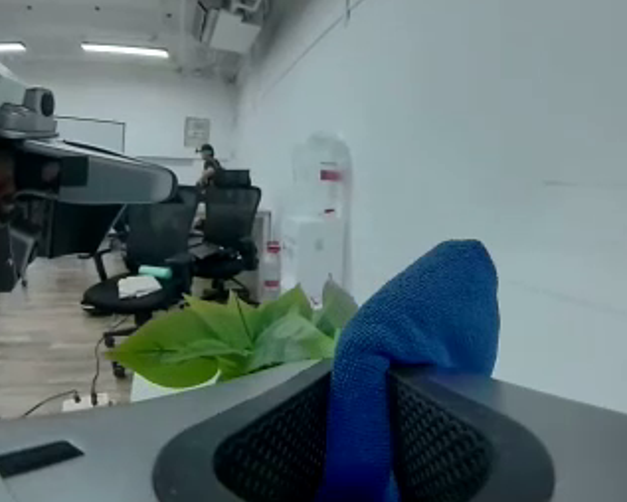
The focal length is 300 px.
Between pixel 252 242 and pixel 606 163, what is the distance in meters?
2.342

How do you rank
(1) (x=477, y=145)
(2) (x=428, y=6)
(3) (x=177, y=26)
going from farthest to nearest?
(3) (x=177, y=26), (2) (x=428, y=6), (1) (x=477, y=145)

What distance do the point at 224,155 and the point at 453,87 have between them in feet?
17.907

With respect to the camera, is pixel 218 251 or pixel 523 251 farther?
pixel 218 251

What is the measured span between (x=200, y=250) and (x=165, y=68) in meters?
4.454

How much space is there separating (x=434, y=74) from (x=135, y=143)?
5.554 meters

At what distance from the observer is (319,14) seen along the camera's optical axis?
1965 mm

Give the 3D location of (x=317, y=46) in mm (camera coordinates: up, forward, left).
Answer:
(1577, 2019, 23)

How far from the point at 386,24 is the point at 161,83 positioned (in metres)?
5.115

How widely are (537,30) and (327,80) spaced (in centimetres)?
153.3

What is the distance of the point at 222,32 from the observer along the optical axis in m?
3.145

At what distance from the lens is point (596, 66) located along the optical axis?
18.01 inches

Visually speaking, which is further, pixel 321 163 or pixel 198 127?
pixel 198 127

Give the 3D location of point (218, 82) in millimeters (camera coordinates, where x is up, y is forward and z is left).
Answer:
(3171, 5233, 1938)

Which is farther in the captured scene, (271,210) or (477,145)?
(271,210)

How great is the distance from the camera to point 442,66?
3.139 feet

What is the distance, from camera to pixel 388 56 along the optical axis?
125.5cm

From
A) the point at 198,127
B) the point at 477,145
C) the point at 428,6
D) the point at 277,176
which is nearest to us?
the point at 477,145

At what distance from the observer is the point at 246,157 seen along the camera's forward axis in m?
4.558

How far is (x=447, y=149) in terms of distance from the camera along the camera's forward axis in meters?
0.994

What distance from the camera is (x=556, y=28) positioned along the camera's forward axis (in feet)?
1.719

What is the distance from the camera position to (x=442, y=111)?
0.995m

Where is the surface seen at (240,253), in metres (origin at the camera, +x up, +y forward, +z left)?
(-0.029, 2.502, 0.602)
